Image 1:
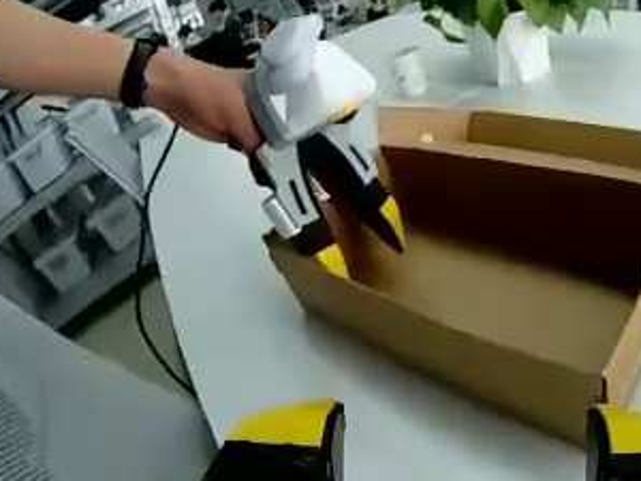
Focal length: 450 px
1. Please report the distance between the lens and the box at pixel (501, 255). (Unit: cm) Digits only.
37.2
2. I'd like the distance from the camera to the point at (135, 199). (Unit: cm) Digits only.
97.3
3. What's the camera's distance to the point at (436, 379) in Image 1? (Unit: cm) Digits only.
30.1
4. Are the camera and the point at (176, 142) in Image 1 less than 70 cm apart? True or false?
False.
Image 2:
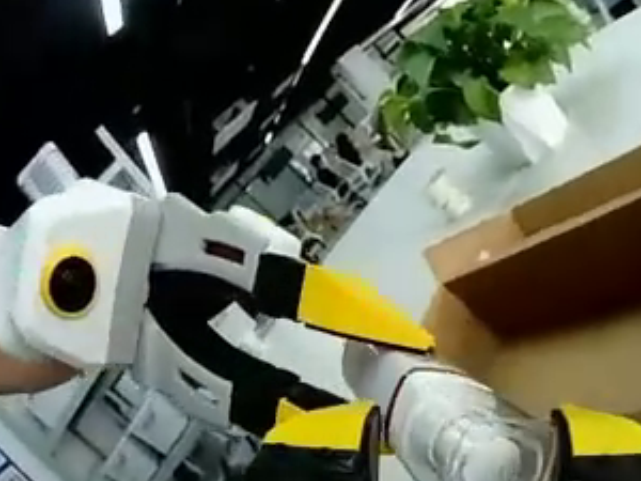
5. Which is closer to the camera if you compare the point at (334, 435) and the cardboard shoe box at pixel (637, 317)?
point at (334, 435)
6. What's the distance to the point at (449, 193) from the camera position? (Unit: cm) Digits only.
78.5
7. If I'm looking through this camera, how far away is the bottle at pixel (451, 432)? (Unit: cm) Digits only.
9.8
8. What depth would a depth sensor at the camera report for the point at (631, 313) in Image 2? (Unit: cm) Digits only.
28.4
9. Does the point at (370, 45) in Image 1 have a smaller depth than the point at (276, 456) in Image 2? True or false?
False.
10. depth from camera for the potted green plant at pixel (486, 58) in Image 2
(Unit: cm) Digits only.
58.9
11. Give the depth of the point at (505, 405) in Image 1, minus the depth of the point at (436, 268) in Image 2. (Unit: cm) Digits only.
-17.4
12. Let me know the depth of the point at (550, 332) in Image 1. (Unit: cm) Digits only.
28.7
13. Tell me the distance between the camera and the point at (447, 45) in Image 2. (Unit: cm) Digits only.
58.0
